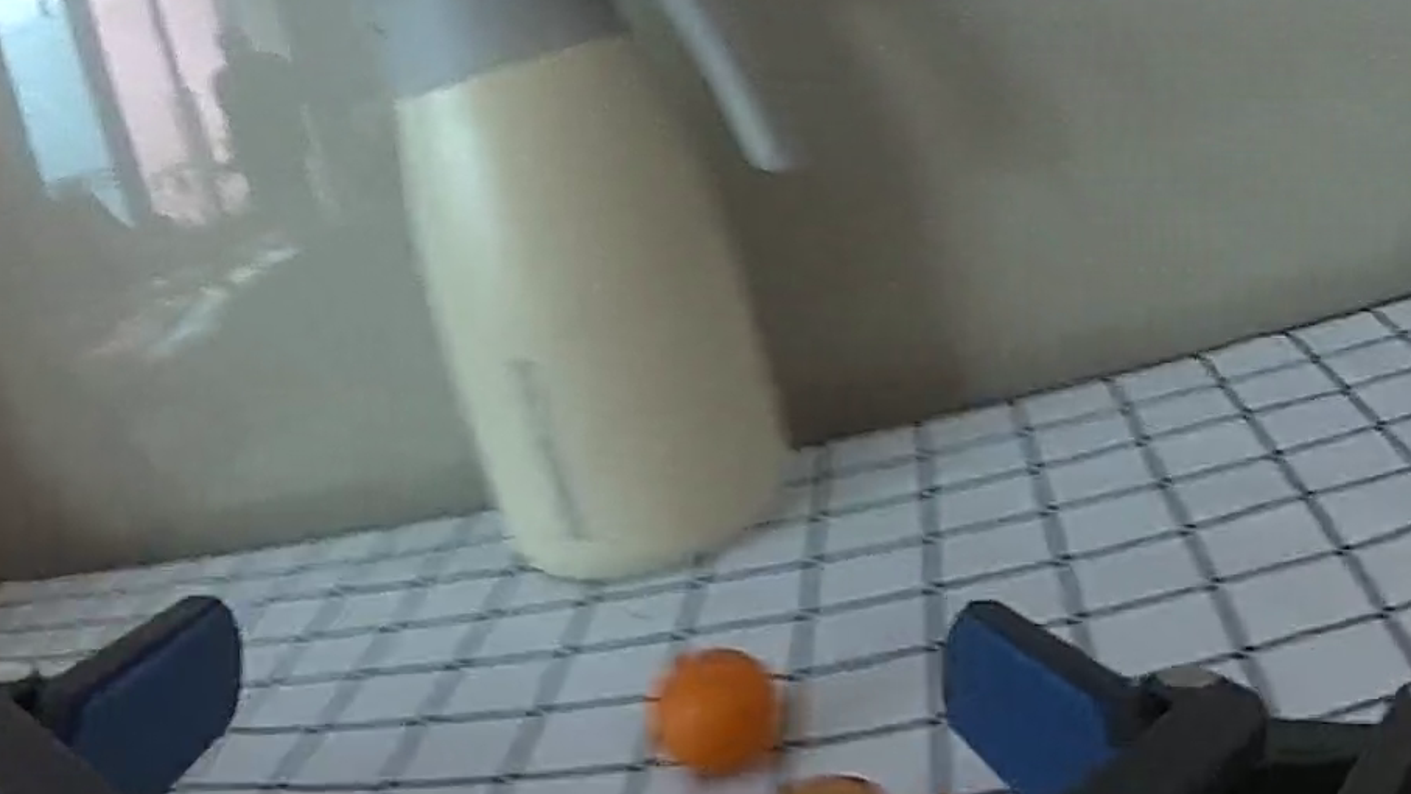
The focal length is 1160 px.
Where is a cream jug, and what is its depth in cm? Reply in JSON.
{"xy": [595, 293], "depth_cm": 45.0}
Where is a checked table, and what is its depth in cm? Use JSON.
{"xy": [1403, 464], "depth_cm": 34.2}
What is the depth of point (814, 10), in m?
0.532
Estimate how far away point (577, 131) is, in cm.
44.4
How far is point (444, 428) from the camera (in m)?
0.636
